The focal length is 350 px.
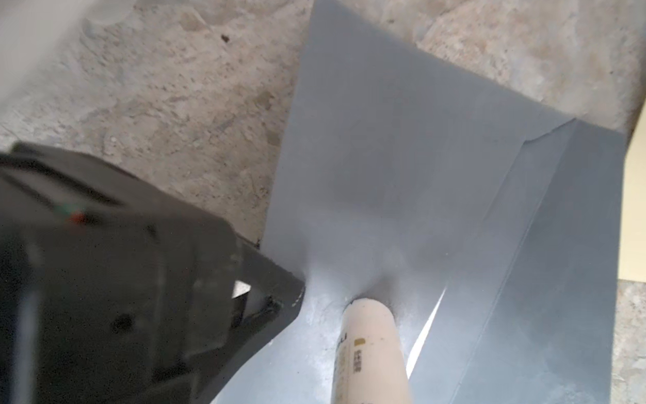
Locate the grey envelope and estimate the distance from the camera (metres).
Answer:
(398, 162), 0.140 metres

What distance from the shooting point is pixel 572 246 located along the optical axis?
136mm

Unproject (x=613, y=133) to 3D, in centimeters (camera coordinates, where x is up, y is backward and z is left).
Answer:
(2.6, -13.1, -11.7)

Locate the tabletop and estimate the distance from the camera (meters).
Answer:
(157, 98), 0.148 meters

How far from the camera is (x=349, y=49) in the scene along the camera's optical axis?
13.9cm

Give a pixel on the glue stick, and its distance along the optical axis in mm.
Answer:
[373,392], 83 mm

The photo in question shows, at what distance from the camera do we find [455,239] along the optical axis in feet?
0.46

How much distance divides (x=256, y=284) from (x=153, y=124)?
77 millimetres

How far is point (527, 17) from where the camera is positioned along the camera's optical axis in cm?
13.2

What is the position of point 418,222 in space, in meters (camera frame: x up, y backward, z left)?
(-0.009, -0.141, -0.040)

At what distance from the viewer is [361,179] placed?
0.14m

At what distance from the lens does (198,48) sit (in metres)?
0.14

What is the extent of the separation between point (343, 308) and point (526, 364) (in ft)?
0.29

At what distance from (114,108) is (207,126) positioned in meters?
0.04

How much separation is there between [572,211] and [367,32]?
107 mm

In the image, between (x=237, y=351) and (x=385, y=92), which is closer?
(x=237, y=351)

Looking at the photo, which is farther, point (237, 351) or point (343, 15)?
point (343, 15)

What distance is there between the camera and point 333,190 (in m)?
0.14

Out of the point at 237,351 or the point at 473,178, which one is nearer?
the point at 237,351

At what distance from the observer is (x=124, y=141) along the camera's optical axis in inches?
5.92
